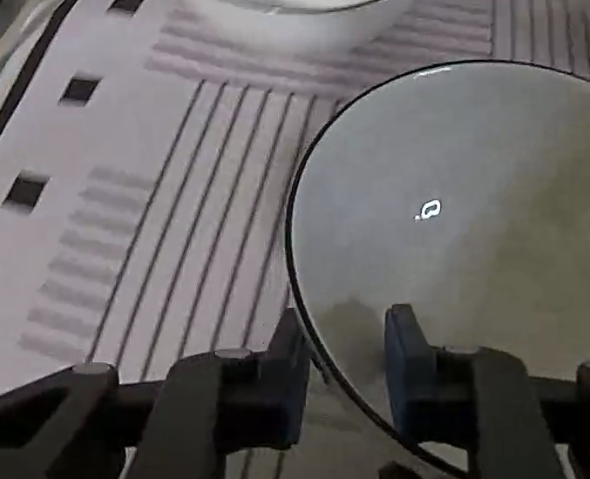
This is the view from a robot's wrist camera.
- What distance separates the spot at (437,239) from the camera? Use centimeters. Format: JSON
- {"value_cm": 19.4}
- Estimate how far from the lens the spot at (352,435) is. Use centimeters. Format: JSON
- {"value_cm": 21.9}
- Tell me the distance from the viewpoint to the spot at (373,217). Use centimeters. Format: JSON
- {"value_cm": 18.3}
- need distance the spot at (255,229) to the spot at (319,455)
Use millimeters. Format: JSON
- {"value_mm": 93}
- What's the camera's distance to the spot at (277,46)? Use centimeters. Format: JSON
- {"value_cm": 26.1}
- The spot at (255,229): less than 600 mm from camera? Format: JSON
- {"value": true}
